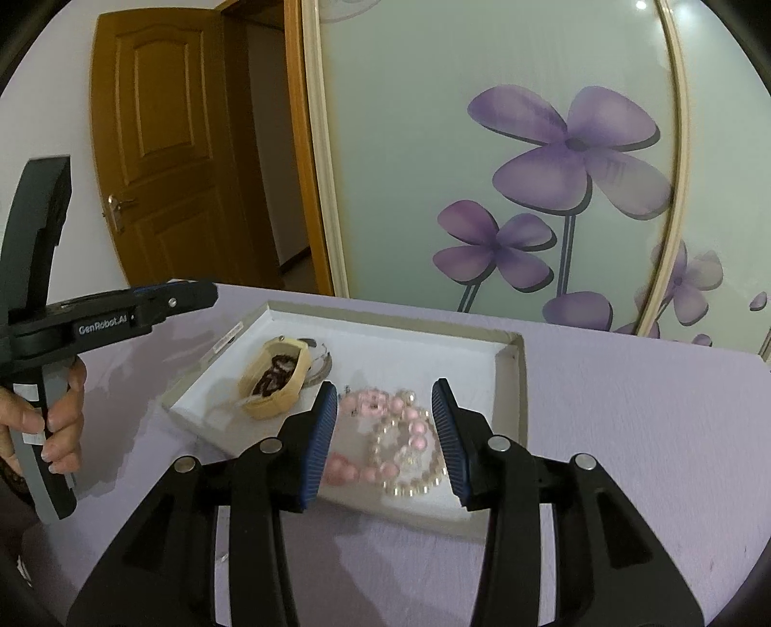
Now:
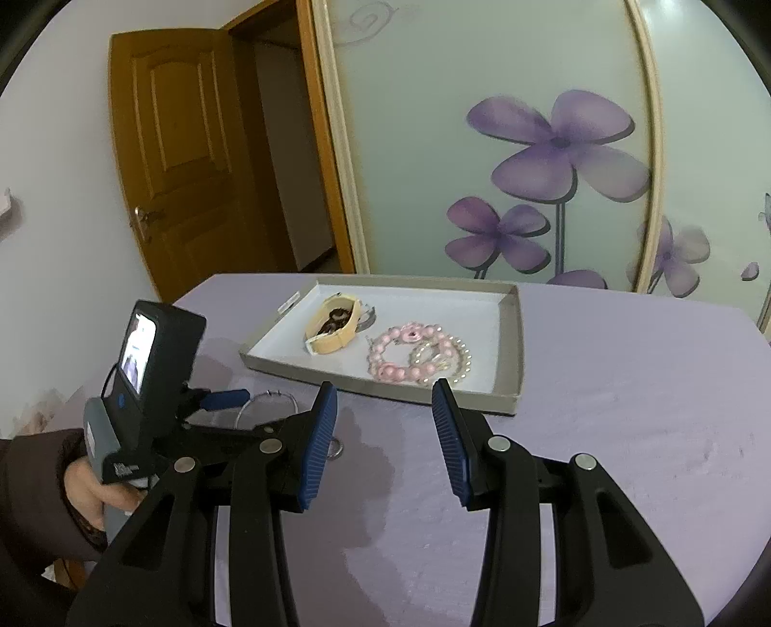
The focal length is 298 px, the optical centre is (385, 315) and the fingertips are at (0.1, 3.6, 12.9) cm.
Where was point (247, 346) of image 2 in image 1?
[172, 397]
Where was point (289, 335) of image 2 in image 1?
[220, 388]
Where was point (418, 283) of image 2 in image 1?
[393, 321]
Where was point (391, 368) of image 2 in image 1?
[338, 461]
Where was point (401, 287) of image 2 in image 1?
[370, 324]
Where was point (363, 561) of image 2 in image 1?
out of view
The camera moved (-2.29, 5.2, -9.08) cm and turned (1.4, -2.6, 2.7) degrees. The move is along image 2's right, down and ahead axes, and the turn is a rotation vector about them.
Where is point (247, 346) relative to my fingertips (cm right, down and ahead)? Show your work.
In image 1: (172, 397)
Lens distortion: too large to triangulate
Depth by eye ~ 30.5 cm
Right of the camera ~ -15.2 cm
Down from the camera ~ 3.5 cm
Offset = (right, down, depth) - fingertips = (-15.2, 3.5, 30.5) - (0.1, 3.6, 12.9) = (-15.3, -0.1, 17.6) cm
If I closed now, would that point be between the fingertips? no
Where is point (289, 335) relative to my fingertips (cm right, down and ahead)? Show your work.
In image 1: (220, 388)
Lens distortion: too large to triangulate
Depth by eye ~ 34.2 cm
Right of the camera ~ -11.4 cm
Down from the camera ~ 2.5 cm
Offset = (right, down, depth) - fingertips = (-11.4, 2.5, 34.2) - (0.1, 3.6, 12.9) = (-11.5, -1.1, 21.3) cm
If I closed now, would that point be between the fingertips? no
